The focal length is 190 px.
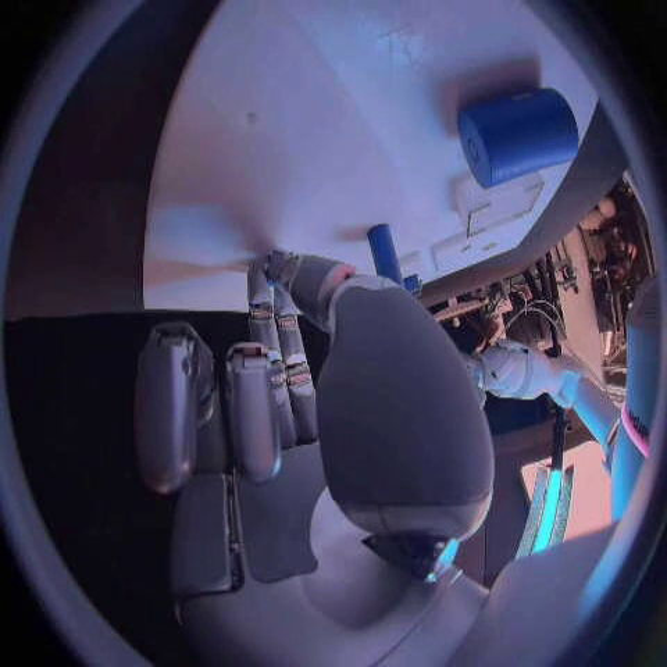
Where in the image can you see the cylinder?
[516,135]

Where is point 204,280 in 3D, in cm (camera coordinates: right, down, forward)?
(-10.4, -3.6, 13.5)

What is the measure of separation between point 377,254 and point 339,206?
3.5cm

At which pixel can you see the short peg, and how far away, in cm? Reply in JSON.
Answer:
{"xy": [384, 254], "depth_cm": 11.3}

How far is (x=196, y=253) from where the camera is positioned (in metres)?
0.10

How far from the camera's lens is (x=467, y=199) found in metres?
0.10

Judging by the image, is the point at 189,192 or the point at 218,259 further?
the point at 218,259

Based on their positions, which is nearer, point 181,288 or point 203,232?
point 203,232

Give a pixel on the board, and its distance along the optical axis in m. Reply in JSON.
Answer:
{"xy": [349, 127], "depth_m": 0.060}

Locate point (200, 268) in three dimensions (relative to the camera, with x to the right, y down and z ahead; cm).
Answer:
(-9.6, -3.9, 11.8)

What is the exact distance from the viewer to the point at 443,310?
1.50m

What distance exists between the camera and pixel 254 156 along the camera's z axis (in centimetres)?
6.2

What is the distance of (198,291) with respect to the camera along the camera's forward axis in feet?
0.48

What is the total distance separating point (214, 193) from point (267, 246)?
5.4 cm

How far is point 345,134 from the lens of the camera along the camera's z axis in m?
0.06

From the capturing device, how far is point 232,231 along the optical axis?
0.10m

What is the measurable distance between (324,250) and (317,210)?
0.145 ft

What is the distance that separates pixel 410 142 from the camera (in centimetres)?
6.9

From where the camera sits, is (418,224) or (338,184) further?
(418,224)
